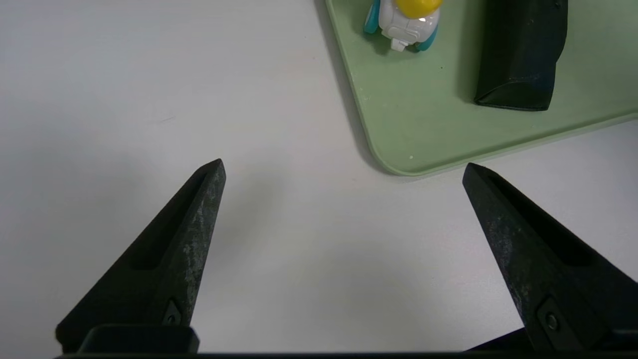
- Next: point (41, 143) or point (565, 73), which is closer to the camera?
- Point (41, 143).
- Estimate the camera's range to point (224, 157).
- Approximately 24.4 centimeters.
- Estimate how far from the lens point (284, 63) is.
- Approximately 26.2 centimeters.
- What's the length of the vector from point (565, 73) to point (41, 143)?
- Approximately 44.2 centimeters.
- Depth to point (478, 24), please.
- Approximately 29.1 centimeters.
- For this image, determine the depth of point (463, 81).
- Approximately 28.1 centimeters.
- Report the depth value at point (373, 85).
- Approximately 26.7 centimeters.
